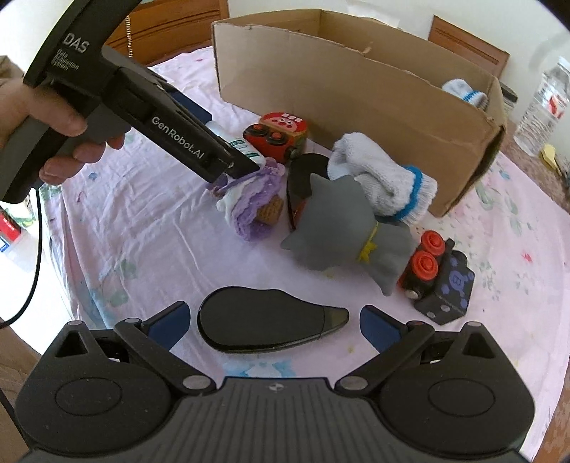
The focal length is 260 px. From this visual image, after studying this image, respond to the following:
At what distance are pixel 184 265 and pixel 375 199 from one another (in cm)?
13.1

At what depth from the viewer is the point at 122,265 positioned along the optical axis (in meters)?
0.170

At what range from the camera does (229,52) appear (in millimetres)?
224

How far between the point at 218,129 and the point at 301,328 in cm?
18.7

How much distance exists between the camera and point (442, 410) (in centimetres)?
4.1

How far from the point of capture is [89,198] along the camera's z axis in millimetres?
206

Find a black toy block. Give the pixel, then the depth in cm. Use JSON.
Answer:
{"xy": [438, 281], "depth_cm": 13.8}

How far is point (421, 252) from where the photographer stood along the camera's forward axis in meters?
0.148

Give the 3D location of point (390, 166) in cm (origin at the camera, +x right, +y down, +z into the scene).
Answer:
(7.2, -4.9, 15.0)

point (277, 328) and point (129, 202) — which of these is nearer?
point (277, 328)

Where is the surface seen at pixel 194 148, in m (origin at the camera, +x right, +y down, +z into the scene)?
(-0.040, -0.047, 0.120)

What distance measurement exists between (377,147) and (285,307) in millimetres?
122

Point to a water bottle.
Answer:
(545, 107)

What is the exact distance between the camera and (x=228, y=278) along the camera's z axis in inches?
6.63

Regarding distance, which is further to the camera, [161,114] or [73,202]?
[73,202]

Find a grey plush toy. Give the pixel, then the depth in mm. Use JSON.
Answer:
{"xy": [342, 228], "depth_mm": 143}

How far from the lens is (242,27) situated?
7.35 inches

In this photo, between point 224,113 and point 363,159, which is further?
point 224,113

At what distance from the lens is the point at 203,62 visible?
373mm

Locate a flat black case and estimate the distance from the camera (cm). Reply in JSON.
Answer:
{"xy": [264, 322], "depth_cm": 14.7}

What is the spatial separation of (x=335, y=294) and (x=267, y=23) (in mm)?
328
